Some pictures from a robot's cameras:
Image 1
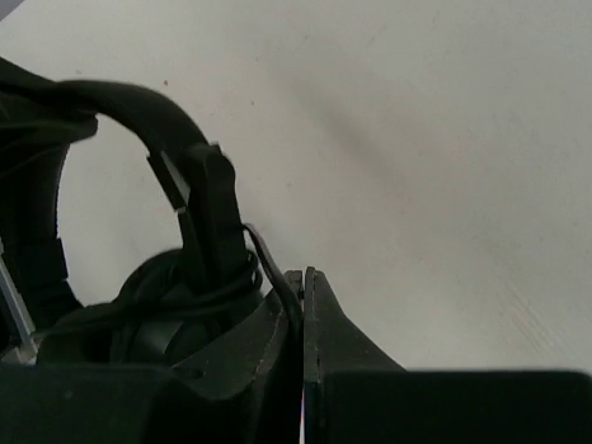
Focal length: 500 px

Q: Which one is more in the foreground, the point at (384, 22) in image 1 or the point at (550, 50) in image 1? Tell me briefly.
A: The point at (550, 50) in image 1 is closest.
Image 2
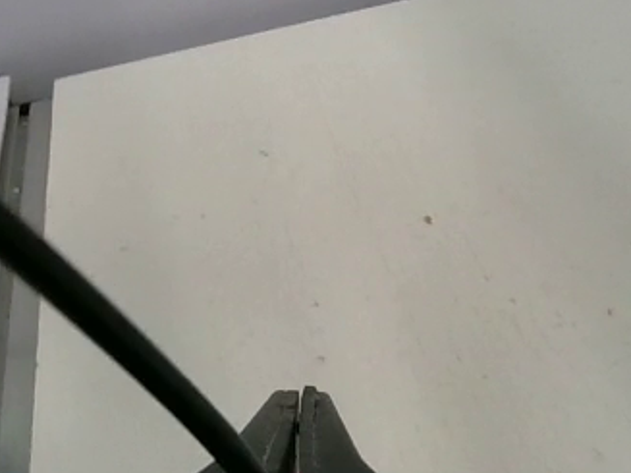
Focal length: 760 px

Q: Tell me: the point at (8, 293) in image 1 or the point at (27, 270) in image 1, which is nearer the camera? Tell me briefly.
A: It's the point at (27, 270) in image 1.
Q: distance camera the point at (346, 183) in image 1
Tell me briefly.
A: The depth is 425 millimeters.
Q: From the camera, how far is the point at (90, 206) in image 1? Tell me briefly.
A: That's 512 millimeters.
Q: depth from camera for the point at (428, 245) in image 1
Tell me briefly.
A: Its depth is about 387 millimeters.
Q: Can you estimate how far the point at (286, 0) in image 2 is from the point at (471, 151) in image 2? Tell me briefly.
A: I get 239 millimeters.
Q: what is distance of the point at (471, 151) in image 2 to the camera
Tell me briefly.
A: Roughly 440 millimeters from the viewpoint.
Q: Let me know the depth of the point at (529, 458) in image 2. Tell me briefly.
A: The depth is 286 millimeters.
